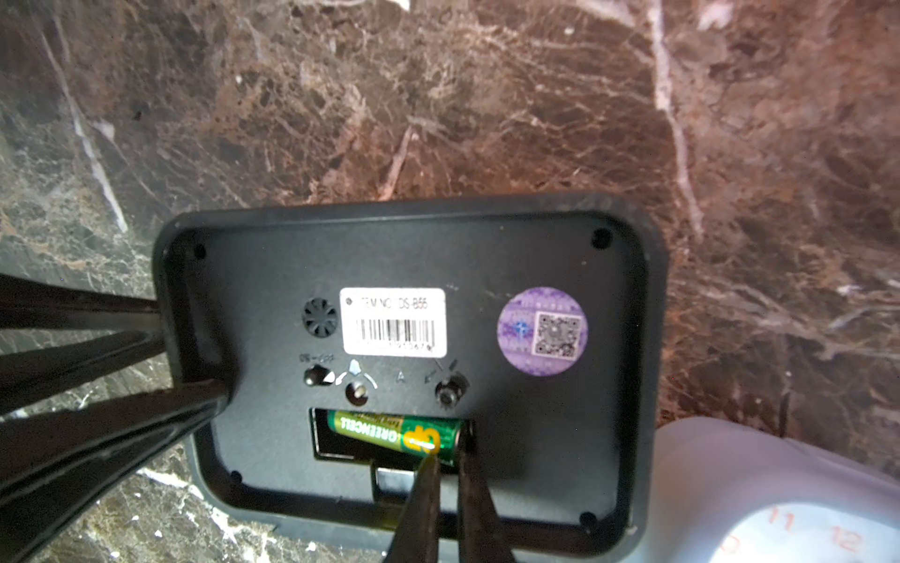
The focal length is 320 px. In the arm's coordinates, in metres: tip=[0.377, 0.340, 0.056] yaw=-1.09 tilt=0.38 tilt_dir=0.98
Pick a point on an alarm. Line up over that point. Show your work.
Alarm: pixel (438, 337)
Going straight down, the gripper lands at: (448, 469)
Gap right in the picture ≈ -0.003 m
Gap up in the picture ≈ 0.038 m
Picture right, in the arm's axes = (cos(yaw), sin(yaw)) = (cos(-1.09), sin(-1.09)) = (0.462, -0.887)
Picture up, in the arm's axes = (-sin(yaw), cos(yaw)) = (0.887, 0.462)
Move = gap right · picture right + gap up · picture up = -0.003 · (0.462, -0.887) + 0.038 · (0.887, 0.462) = (0.032, 0.020) m
New position = tip + move = (0.377, 0.340) + (0.032, 0.020) = (0.409, 0.360) m
Distance to move = √(0.032² + 0.020²) = 0.038 m
Lined up before the move (within 0.02 m)? 0.038 ≥ 0.02, so no
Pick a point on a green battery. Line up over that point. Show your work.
Green battery: pixel (394, 432)
Going straight down, the gripper lands at: (448, 469)
Gap right in the picture ≈ -0.017 m
Gap up in the picture ≈ 0.009 m
Picture right, in the arm's axes = (cos(yaw), sin(yaw)) = (cos(-1.09), sin(-1.09)) = (0.462, -0.887)
Picture up, in the arm's axes = (-sin(yaw), cos(yaw)) = (0.887, 0.462)
Move = gap right · picture right + gap up · picture up = -0.017 · (0.462, -0.887) + 0.009 · (0.887, 0.462) = (0.000, 0.019) m
New position = tip + move = (0.377, 0.340) + (0.000, 0.019) = (0.377, 0.359) m
Distance to move = √(0.000² + 0.019²) = 0.019 m
Lined up before the move (within 0.02 m)? 0.019 < 0.02, so yes
